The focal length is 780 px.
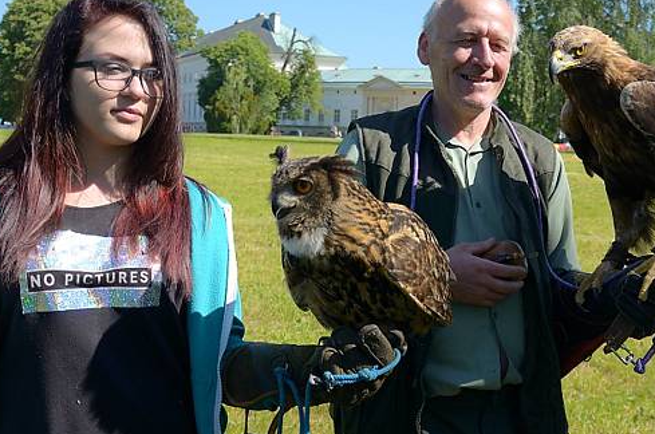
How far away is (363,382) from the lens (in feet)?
6.45

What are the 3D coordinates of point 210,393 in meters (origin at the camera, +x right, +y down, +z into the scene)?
(-0.30, 0.45, 1.99)

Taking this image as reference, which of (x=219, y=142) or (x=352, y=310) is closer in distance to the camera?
(x=352, y=310)

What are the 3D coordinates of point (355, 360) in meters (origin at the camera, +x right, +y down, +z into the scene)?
(0.07, 0.37, 1.96)

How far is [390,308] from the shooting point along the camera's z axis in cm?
215

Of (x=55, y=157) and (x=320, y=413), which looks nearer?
(x=55, y=157)

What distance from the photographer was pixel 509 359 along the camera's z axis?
2.35 metres

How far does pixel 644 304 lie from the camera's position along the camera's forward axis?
233 centimetres

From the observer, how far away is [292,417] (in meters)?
5.19

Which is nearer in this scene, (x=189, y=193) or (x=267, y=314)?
(x=189, y=193)

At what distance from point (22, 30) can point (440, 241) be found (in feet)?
178

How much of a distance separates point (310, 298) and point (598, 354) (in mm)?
5170

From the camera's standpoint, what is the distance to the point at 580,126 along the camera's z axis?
122 inches

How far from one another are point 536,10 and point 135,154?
24.6 m

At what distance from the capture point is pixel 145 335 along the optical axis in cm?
194

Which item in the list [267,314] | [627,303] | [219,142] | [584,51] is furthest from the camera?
[219,142]

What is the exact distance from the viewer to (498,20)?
2.41 metres

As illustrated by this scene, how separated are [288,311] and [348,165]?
5.63 metres

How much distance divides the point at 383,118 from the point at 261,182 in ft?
60.1

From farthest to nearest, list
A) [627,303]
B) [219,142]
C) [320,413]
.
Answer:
[219,142], [320,413], [627,303]

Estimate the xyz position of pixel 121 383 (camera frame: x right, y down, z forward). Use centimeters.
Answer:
(-50, 40, 190)

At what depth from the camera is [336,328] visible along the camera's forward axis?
2223mm

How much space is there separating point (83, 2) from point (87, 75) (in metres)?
0.21
